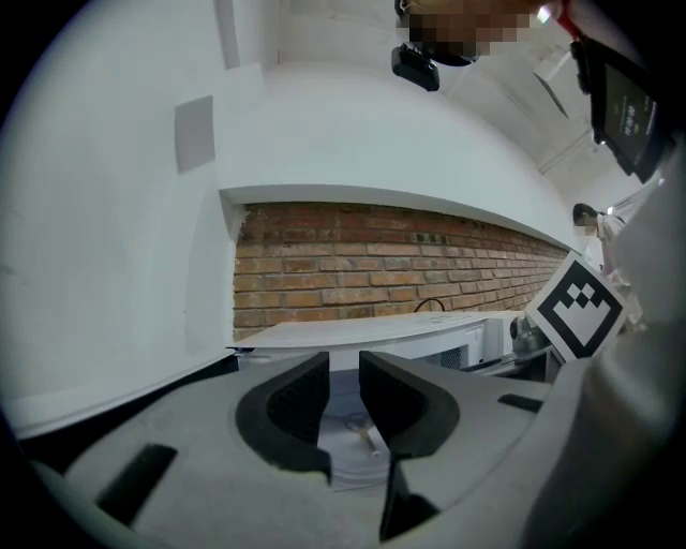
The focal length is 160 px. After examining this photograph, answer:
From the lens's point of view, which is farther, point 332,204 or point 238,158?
point 332,204

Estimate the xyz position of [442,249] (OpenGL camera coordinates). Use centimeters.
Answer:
(44.8, 10.8, -66.8)

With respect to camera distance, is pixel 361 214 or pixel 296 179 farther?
pixel 361 214

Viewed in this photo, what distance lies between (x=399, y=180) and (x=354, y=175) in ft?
0.54

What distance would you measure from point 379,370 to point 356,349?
8.1 cm

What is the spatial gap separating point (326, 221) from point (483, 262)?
836 millimetres

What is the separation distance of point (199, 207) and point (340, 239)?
460 mm

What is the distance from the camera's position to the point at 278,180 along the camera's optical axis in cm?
43.8

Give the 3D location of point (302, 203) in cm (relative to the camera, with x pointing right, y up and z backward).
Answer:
(-16.4, 27.9, -60.6)

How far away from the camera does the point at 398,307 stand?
22.52 inches

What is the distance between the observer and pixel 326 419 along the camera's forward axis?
0.26 meters

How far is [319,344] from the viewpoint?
16.1 centimetres

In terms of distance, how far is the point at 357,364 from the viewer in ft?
0.52

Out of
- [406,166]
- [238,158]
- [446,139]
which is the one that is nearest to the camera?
[238,158]

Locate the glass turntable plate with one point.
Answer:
(359, 439)

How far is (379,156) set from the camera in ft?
1.70

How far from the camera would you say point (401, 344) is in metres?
0.17

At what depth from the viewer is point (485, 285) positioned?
673 millimetres
